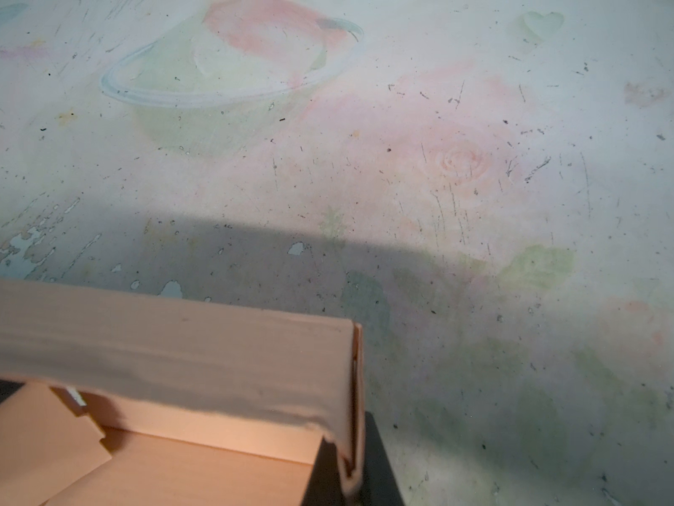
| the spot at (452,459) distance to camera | 159 millimetres |
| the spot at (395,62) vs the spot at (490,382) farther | the spot at (395,62) |
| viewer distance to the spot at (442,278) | 196 millimetres |
